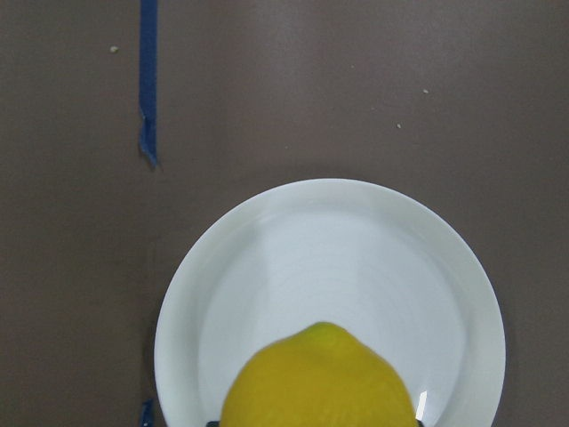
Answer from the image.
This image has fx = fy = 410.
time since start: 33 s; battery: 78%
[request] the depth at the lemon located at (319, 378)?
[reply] Around 165 millimeters.
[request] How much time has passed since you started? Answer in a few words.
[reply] 33 s
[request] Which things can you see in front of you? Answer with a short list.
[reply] lemon, white plate, blue tape, brown tabletop
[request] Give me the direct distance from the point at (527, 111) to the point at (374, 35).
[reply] Around 105 millimeters.
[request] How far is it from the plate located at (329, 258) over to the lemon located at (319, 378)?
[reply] Around 80 millimeters.
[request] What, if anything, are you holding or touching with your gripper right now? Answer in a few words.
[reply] a yellow lemon
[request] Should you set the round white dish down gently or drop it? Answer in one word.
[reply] gently
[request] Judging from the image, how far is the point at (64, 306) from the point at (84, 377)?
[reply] Around 40 millimeters.
